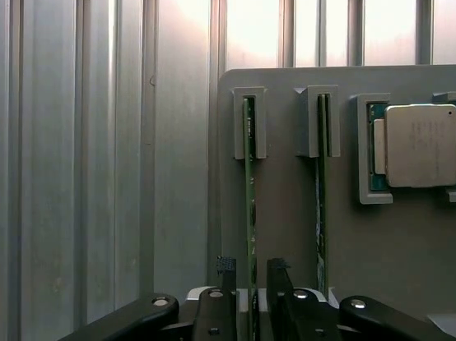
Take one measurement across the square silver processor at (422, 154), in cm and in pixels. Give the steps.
Real size ≈ 4.3 cm
Endpoints: (422, 104), (423, 186)
Size in pixels = √((423 - 422)² + (186 - 104)²) = 82 px
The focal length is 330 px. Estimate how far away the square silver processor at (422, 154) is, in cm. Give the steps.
Distance = focal length · real size / size in pixels = 330 · 4.3 / 82 = 17.3 cm
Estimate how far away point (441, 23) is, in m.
0.19
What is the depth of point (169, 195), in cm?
18.7
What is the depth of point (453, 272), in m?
0.18
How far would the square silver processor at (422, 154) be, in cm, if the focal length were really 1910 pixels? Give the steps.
Distance = focal length · real size / size in pixels = 1910 · 4.3 / 82 = 100.2 cm
